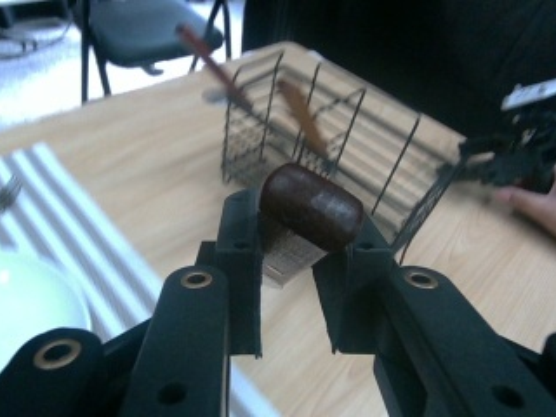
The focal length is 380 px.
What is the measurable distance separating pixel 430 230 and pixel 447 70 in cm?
102.7

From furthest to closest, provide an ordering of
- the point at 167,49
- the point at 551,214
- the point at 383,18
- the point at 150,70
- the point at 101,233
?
the point at 150,70 → the point at 383,18 → the point at 167,49 → the point at 551,214 → the point at 101,233

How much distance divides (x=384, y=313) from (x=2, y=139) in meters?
0.509

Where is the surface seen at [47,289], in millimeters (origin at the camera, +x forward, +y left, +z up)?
(304, 194, -68)

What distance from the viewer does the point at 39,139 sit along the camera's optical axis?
43.9cm

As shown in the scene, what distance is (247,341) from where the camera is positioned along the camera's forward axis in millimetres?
83

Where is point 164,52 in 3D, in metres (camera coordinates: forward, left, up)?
(1.003, 0.310, 0.422)

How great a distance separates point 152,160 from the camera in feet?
1.470

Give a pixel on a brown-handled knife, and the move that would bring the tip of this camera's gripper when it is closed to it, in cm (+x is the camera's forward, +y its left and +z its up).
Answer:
(308,207), offset (-4.3, -0.4, 0.8)

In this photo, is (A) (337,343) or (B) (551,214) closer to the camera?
(A) (337,343)

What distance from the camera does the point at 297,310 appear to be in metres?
0.347

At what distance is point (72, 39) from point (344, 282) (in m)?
2.188

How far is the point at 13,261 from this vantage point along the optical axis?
308mm

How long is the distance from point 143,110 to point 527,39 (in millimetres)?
1103

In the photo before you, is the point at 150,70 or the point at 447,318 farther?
the point at 150,70

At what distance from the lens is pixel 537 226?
483mm

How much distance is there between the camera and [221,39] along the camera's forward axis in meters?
1.144

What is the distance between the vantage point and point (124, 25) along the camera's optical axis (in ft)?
3.330
